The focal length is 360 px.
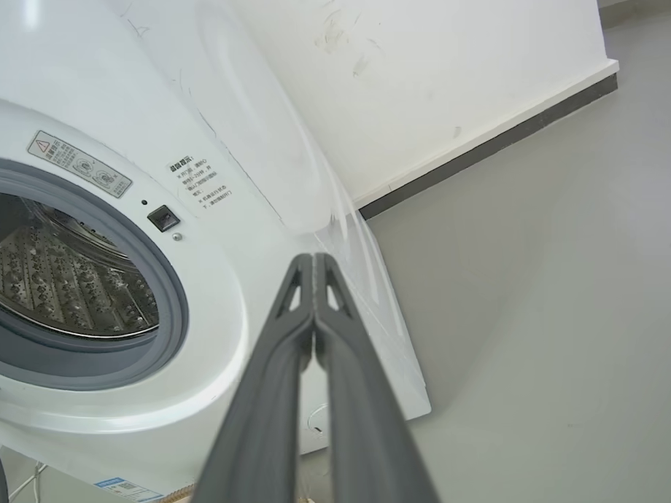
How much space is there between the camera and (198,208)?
30.6 cm

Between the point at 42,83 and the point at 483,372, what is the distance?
0.645 meters

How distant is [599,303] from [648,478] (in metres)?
0.244

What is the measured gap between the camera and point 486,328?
25.10 inches

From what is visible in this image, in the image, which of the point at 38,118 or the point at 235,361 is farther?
the point at 235,361

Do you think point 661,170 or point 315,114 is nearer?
point 661,170

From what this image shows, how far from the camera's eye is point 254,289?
14.47 inches

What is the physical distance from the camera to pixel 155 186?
311 millimetres

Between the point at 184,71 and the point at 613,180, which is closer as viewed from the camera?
the point at 184,71

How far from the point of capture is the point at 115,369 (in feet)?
1.550

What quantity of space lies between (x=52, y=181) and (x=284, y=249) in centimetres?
21.7

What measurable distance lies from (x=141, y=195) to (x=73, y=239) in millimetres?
592

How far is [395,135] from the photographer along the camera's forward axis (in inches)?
35.94

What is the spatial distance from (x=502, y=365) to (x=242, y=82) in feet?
1.827

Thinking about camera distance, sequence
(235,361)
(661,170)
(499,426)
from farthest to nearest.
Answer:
(661,170), (499,426), (235,361)

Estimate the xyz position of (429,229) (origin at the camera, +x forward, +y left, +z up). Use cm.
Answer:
(89.1, -22.6, 5.5)

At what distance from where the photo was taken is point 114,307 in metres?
0.716

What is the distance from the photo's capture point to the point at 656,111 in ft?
2.533

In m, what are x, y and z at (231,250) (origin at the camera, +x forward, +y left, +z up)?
(0.337, 0.099, 0.001)

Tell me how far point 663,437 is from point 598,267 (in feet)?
0.879

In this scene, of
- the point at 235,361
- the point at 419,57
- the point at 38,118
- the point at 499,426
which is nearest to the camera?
the point at 38,118

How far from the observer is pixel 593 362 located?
1.699 ft

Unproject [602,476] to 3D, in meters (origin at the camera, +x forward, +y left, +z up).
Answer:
(0.427, -0.309, -0.261)
